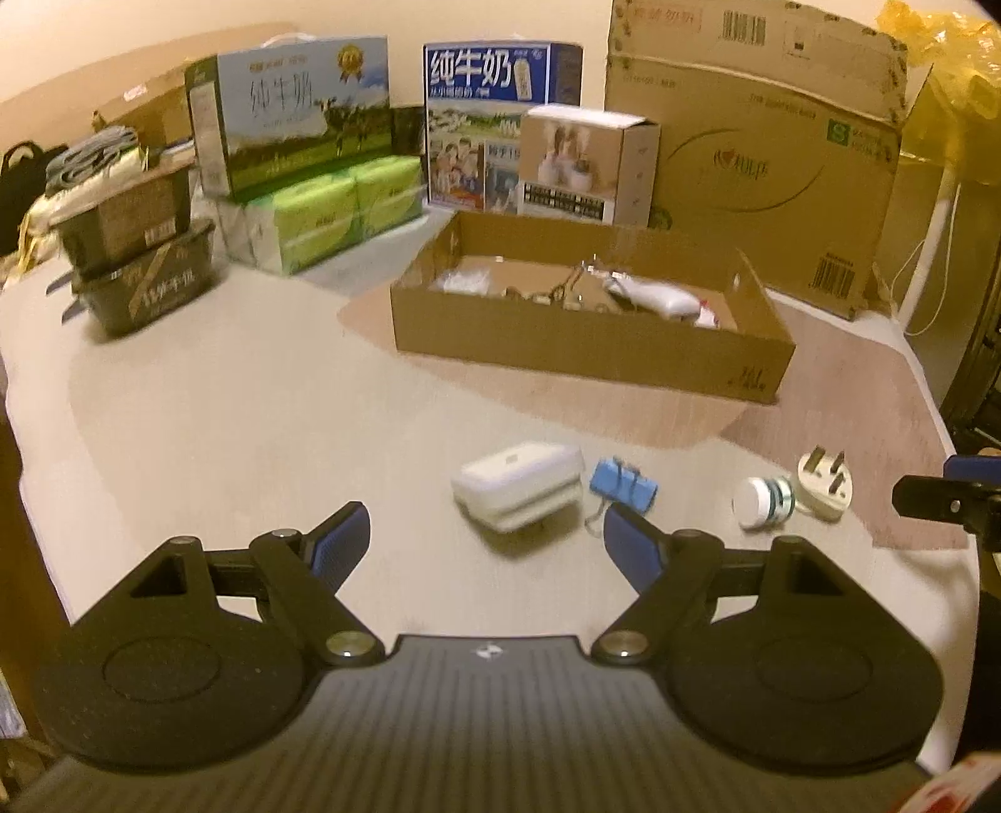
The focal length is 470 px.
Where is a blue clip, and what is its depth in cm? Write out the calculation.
Pixel: (617, 481)
Opposite edges: (594, 471), (654, 497)
Apparent span = √((654 − 594)² + (497 − 471)²) = 65 px
Actual span ≈ 4.1 cm
Depth = focal length × actual span / apparent span = 470 × 4.1 / 65 = 29.6 cm
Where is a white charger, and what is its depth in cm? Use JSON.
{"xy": [516, 486], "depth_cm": 23.0}
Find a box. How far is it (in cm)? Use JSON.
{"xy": [742, 359], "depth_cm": 33.8}
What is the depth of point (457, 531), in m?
0.269
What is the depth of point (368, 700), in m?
0.048
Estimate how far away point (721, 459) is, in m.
0.314
